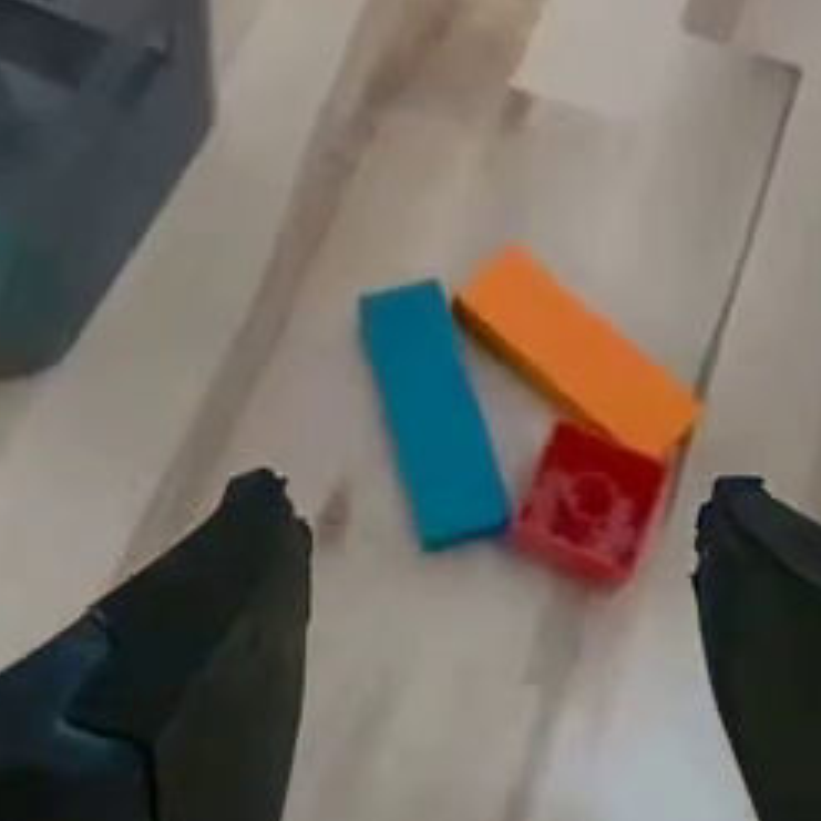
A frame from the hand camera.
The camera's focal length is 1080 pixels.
In top-left-origin pixel coordinates, is the y of the long blue block at (410, 330) minus the y of the red block at (593, 493) negative or positive?

negative

Does nudging the long blue block at (410, 330) on its right side, as the camera sees it, move it closer or farther, relative to the red block at (593, 493)?

farther

Counting sideways only, which of the long blue block at (410, 330) or the red block at (593, 493) sits farther from the left side of the frame?

the red block

Sorting by position in the frame with the lowest in the image listed first, which of the orange block at (520, 310) or the red block at (593, 493) comes first?

the red block

